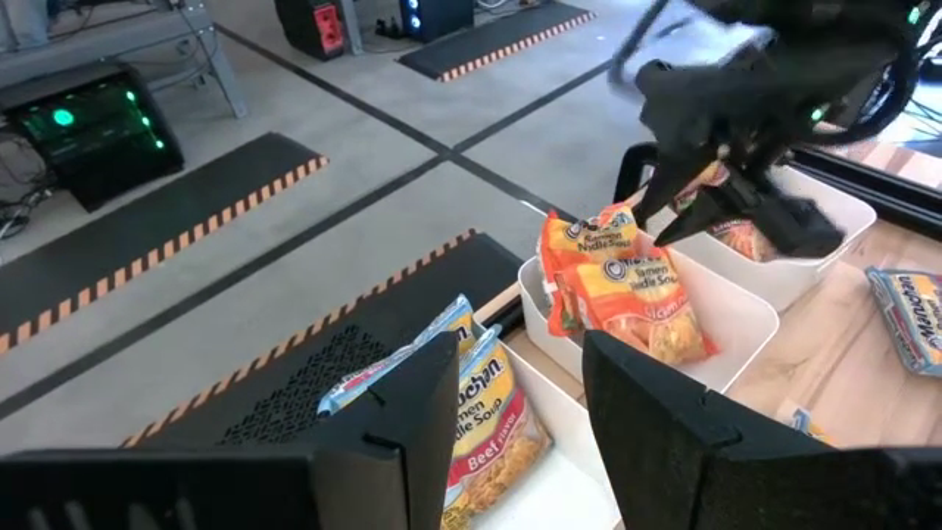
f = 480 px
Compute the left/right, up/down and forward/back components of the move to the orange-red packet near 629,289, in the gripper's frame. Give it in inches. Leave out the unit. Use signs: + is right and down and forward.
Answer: [4.9, 4.1, 11.6]
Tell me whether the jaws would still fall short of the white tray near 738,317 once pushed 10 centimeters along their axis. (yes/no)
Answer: Yes.
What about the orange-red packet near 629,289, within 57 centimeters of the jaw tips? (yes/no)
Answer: Yes.
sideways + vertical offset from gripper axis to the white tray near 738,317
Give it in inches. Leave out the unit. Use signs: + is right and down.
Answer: [8.9, 5.1]
